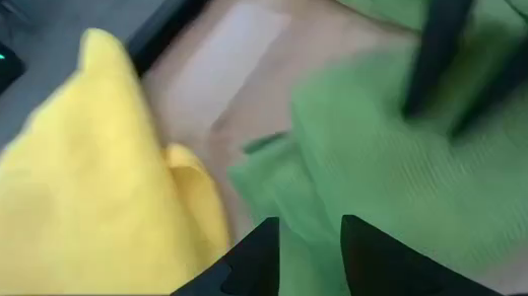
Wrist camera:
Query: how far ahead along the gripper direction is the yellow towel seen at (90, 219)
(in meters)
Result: 0.064 meters.
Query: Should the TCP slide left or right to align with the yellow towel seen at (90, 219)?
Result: Left.
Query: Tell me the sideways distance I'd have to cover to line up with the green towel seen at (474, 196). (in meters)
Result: Right by 0.063 meters.
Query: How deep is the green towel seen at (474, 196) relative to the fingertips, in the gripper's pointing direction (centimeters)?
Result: 1.5 centimeters.
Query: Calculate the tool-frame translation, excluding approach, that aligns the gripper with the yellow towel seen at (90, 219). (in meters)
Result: Left by 0.114 meters and down by 0.030 meters.
